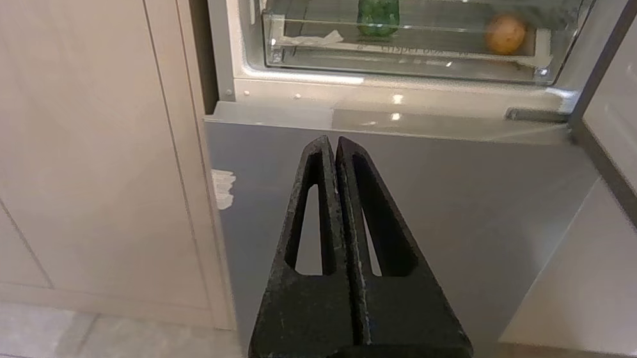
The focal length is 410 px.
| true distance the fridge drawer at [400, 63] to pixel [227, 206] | 37.8cm |
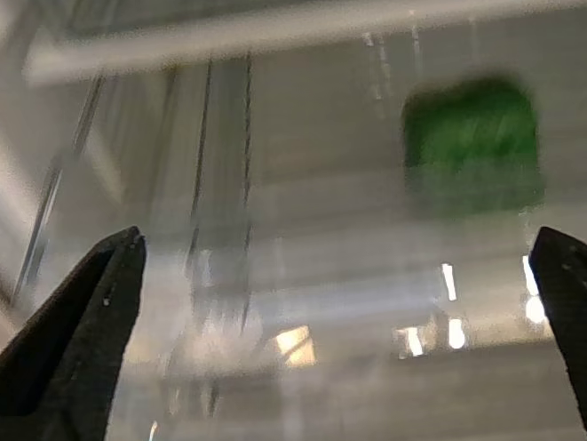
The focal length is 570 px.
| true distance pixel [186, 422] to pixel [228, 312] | 7.3cm |
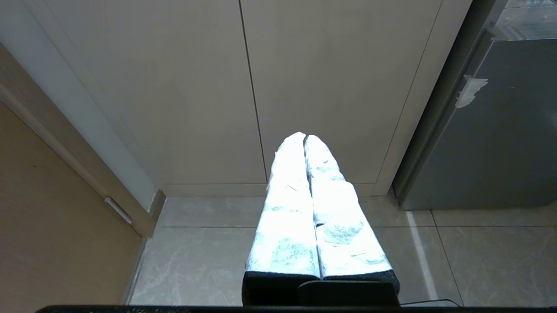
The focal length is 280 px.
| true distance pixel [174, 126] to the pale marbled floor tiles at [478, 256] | 124.6cm |
